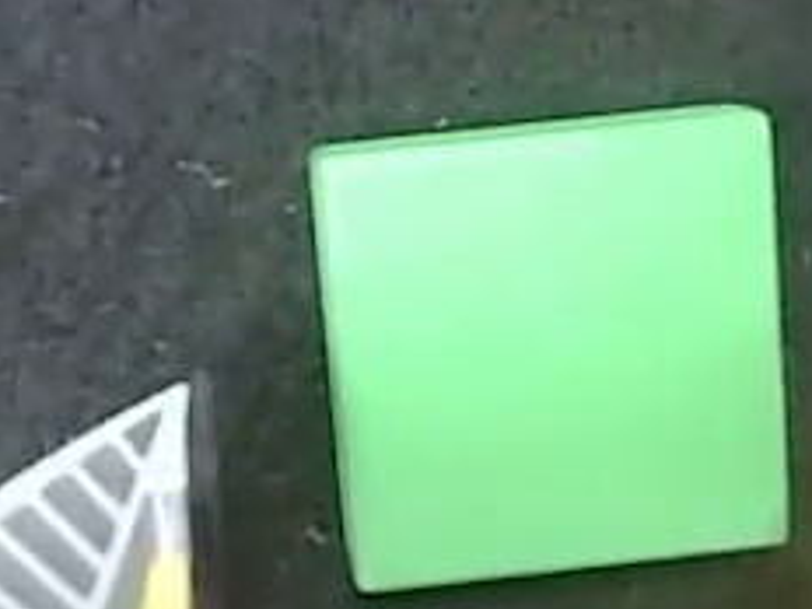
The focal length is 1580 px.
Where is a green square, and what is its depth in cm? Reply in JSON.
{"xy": [547, 341], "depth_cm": 13.0}
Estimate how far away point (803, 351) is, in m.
0.143
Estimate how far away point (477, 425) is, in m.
0.131
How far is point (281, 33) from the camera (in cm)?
13.6
